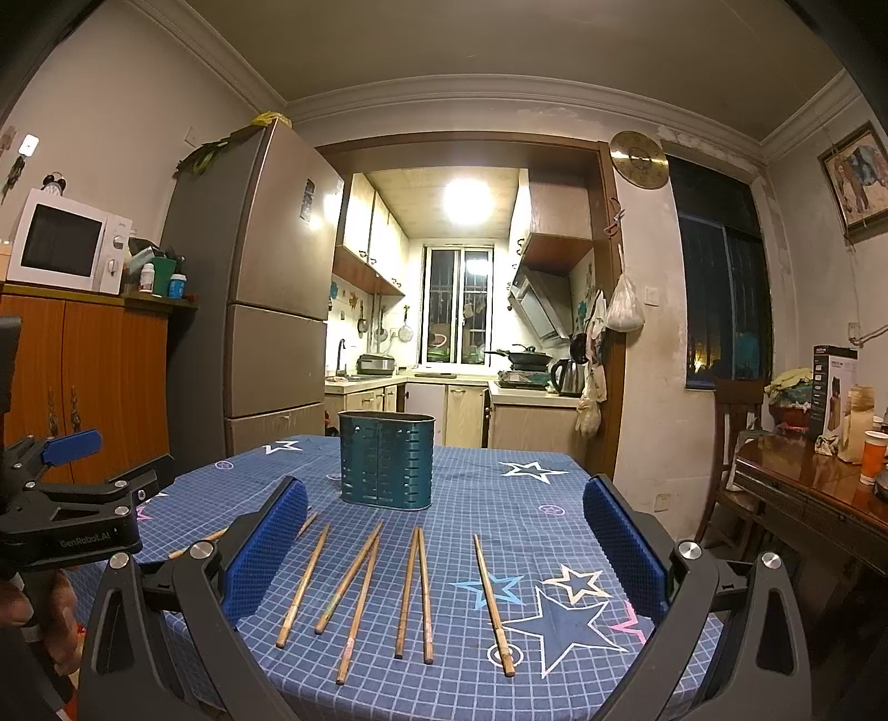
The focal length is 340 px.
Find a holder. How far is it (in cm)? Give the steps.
Pixel: (387, 460)
Opposite edges: (339, 459), (432, 462)
Size in the image = sqrt((432 - 339)**2 + (462 - 459)**2) = 93 px
Physical size ~ 14.5 cm
Depth = focal length * physical size / size in the image = 340 * 14.5 / 93 = 53.0 cm
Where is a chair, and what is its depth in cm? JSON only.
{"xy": [732, 443], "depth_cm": 122.9}
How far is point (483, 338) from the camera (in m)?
3.754
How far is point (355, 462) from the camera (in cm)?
49.9
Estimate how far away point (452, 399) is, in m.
3.184
